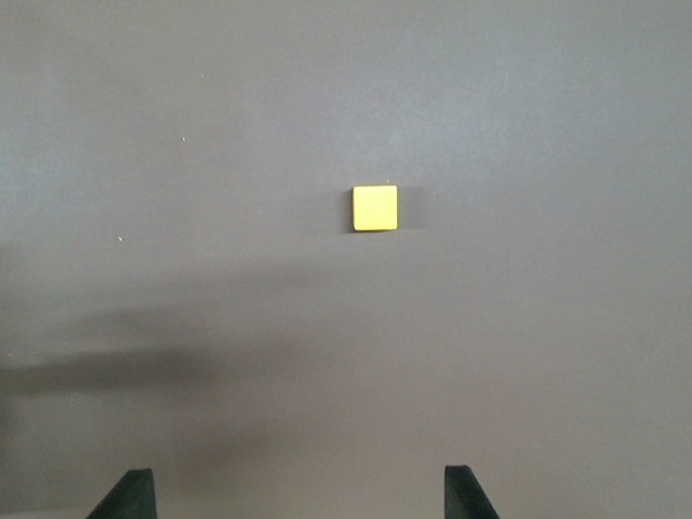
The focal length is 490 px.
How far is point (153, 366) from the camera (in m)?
0.665
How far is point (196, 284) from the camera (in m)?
0.640
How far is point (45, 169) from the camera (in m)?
0.614
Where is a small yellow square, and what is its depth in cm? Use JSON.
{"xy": [373, 201], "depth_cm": 59.3}
